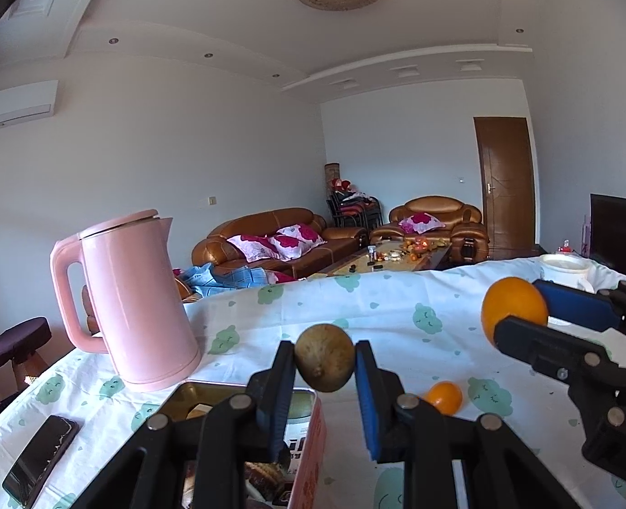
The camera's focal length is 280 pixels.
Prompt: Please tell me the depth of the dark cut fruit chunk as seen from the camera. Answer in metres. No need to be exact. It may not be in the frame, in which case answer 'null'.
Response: null

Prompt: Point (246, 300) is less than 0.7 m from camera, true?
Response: yes

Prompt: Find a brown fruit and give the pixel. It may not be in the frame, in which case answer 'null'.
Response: (324, 363)

